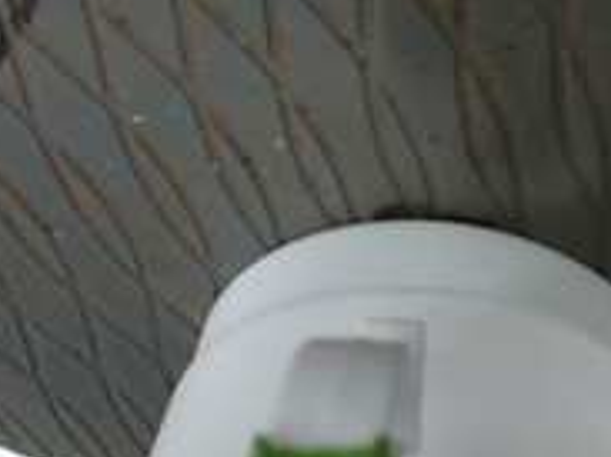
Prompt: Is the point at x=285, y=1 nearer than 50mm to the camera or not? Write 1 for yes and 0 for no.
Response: 0

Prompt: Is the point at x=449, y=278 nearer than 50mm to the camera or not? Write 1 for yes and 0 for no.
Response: 0

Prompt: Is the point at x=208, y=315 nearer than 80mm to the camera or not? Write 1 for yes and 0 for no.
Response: 0

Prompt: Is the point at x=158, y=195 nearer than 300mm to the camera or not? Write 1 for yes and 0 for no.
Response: 1

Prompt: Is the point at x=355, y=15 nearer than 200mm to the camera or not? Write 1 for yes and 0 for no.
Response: 1

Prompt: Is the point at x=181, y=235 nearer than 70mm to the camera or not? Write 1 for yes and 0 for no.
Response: 0

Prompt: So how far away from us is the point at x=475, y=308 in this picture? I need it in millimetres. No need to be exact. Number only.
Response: 112

